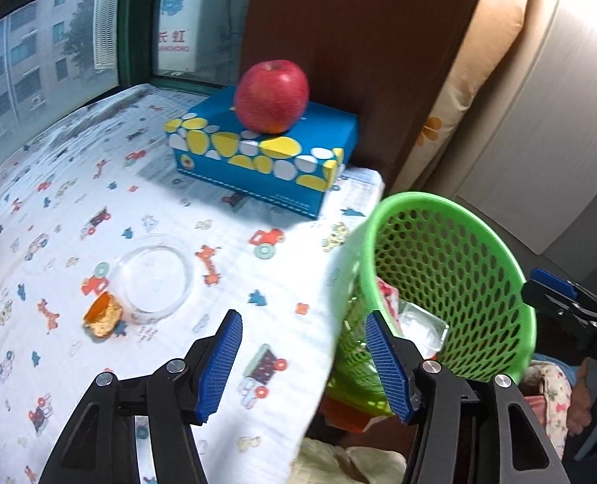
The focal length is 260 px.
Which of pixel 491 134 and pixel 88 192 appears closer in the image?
pixel 88 192

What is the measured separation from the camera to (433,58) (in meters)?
0.240

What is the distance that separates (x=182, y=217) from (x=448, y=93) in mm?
634

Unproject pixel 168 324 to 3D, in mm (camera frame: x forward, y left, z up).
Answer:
(215, 124, -77)

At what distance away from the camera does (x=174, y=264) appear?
0.838 feet

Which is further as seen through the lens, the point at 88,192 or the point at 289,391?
the point at 88,192

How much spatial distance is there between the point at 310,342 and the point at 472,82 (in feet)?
2.157

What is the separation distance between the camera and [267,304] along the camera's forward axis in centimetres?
24.2

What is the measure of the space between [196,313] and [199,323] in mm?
11

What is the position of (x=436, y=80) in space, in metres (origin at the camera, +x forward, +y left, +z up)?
(0.262, -0.183, 0.219)

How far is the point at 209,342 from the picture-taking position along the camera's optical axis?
89 millimetres

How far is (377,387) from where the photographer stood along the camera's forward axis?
28.7cm

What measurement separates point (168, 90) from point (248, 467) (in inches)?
30.42

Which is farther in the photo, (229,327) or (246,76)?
(246,76)

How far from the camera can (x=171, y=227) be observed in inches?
11.16

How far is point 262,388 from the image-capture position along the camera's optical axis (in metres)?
0.193

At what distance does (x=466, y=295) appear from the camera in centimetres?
35.1

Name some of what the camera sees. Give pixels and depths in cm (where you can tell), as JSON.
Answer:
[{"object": "crumpled orange wrapper", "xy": [103, 314], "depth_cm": 18.8}, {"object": "worktop", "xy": [72, 214]}]
